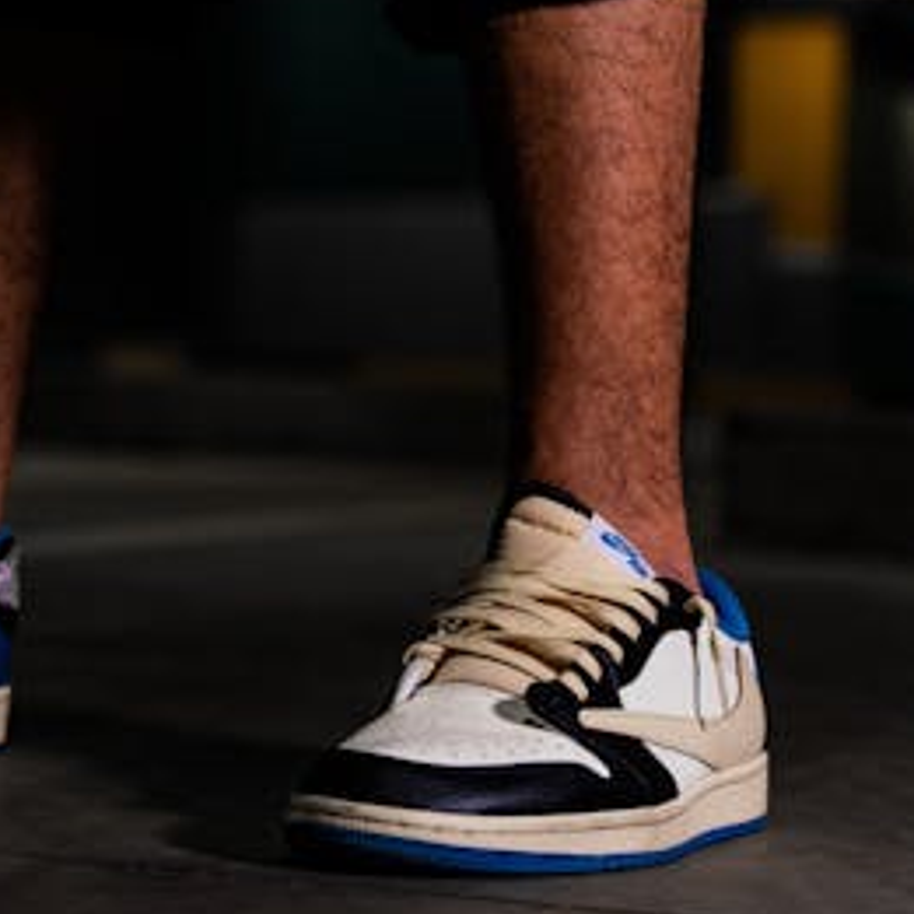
Can you tell how far the white sneaker at (555, 716) is from the camera (cm)? Digits only. 157
